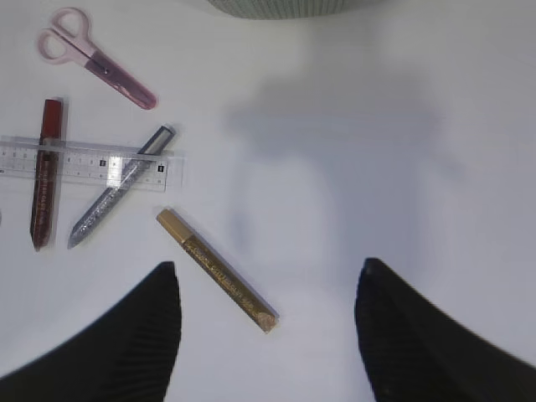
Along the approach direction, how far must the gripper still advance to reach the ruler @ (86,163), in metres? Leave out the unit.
0.227
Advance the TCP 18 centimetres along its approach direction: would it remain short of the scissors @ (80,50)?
yes
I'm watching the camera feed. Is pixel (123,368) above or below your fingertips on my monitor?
below
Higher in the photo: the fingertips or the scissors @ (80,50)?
the scissors @ (80,50)
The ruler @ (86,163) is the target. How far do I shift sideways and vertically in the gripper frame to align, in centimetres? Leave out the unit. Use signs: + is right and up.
(-14.6, -5.4)
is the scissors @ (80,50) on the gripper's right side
no
